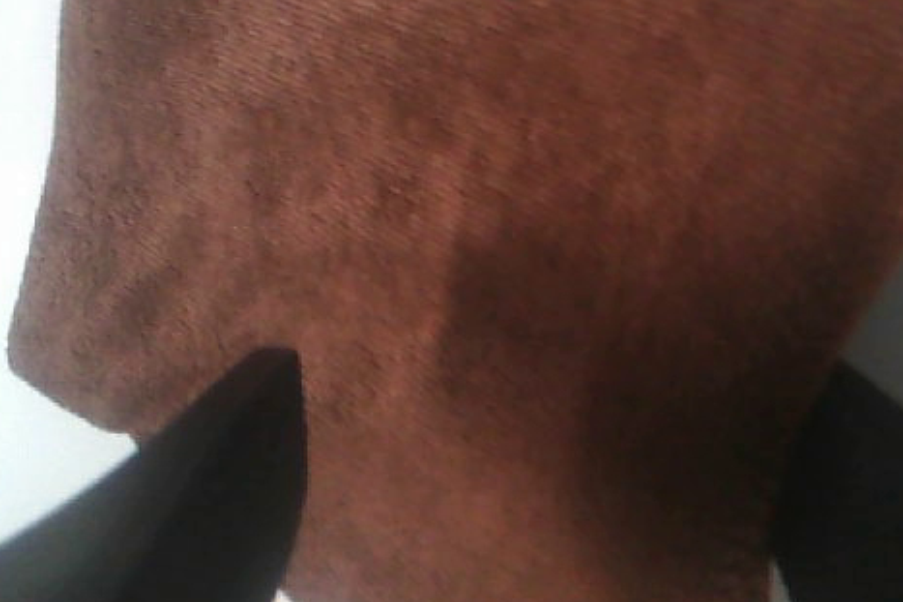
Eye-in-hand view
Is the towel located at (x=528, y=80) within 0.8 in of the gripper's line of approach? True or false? false
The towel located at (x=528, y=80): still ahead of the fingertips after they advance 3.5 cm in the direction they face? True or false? false
